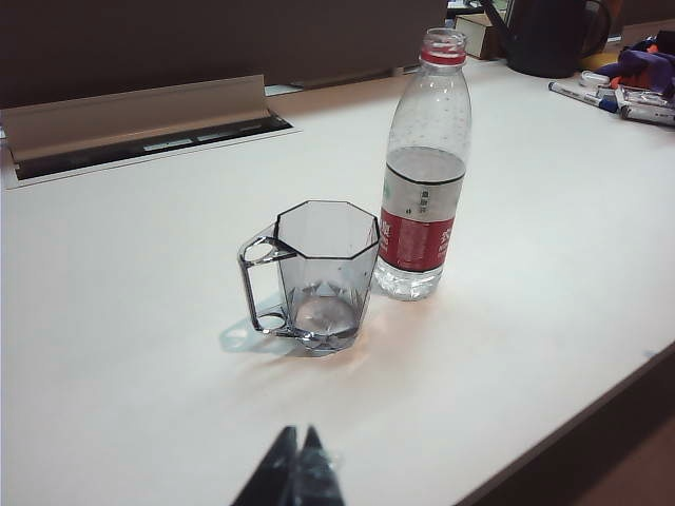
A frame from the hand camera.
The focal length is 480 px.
The mug seen at (322, 241) sits 29.3 cm from the gripper's fingertips.
Seen from the wrist camera, the bottle is offset from the fingertips by 6.8 cm to the right.
From where the picture was taken, the bottle is about 35.4 cm away.
